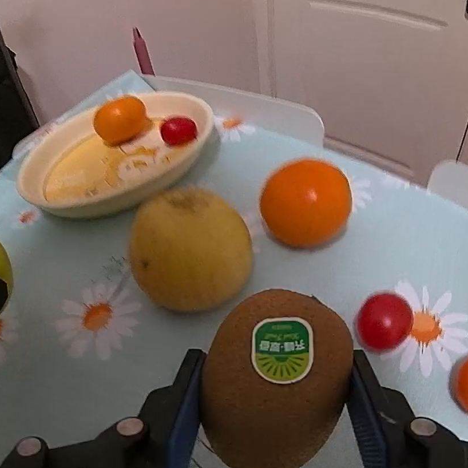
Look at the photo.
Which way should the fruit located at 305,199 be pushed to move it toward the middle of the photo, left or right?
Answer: left
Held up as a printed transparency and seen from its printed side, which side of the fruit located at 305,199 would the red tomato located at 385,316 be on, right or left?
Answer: right
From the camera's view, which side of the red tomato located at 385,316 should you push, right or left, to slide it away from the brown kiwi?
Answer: left
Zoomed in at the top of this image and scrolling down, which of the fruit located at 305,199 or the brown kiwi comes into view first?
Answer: the fruit
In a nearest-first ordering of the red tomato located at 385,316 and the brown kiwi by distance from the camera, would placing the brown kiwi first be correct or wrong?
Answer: correct
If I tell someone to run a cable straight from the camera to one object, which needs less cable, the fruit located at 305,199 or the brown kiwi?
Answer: the brown kiwi
